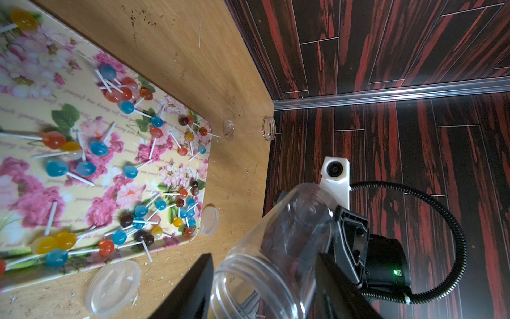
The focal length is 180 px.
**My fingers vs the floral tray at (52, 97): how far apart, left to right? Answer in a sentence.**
For the fingers to line up with the floral tray at (52, 97), the hand should shift 19.2 cm to the left.

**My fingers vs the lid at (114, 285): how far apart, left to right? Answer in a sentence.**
For the fingers to line up with the lid at (114, 285), the hand should shift 17.9 cm to the left.

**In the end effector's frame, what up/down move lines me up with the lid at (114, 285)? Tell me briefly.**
The gripper should go 13.5 cm down.

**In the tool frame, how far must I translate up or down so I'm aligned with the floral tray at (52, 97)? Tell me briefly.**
You'd move 6.3 cm up.

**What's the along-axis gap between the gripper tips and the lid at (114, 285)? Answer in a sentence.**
For the fingertips to be even with the lid at (114, 285), the arm must advance 6.8 cm.

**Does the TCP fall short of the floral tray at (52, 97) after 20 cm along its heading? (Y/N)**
N.

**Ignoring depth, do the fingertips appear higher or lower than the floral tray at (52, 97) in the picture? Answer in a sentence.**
The fingertips are lower in the picture.

